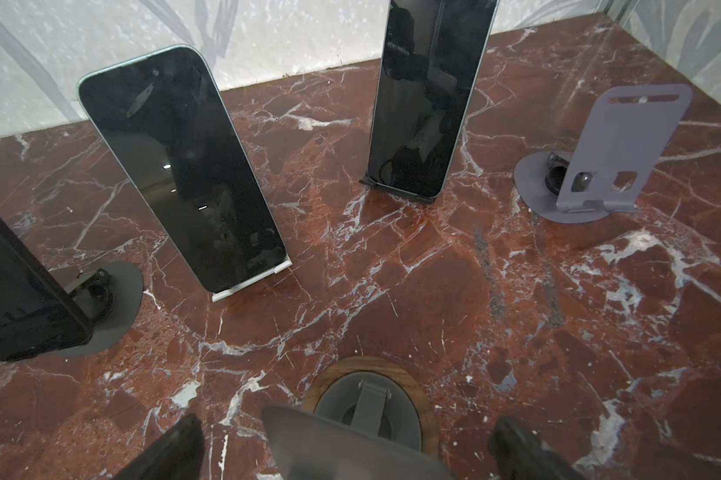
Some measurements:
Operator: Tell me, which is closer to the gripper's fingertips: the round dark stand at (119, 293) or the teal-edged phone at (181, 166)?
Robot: The teal-edged phone.
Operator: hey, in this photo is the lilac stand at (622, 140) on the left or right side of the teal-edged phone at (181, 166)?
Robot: Right.
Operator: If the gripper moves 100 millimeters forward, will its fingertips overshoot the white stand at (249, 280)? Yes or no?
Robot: No.
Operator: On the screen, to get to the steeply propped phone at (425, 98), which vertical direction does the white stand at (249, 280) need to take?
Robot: Up.
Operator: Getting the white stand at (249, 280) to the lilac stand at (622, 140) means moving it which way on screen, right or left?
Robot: Right.
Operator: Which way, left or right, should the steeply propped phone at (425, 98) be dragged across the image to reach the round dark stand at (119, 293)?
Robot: Left.
